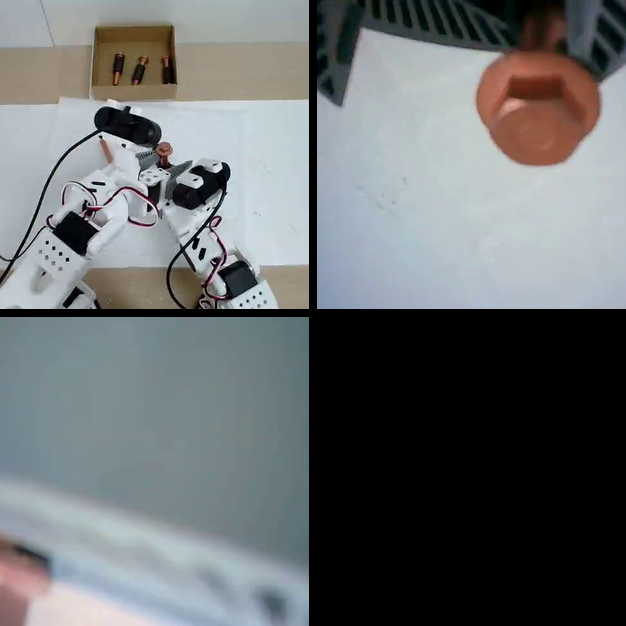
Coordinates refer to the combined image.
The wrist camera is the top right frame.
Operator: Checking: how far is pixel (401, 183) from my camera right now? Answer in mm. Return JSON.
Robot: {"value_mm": 240}
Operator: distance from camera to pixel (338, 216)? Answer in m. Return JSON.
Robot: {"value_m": 0.217}
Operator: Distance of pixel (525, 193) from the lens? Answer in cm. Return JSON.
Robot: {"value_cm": 27.2}
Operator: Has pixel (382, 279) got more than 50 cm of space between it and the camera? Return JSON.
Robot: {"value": false}
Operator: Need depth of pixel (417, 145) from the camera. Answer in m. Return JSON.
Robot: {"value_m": 0.256}
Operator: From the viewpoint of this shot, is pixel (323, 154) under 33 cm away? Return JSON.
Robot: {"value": true}
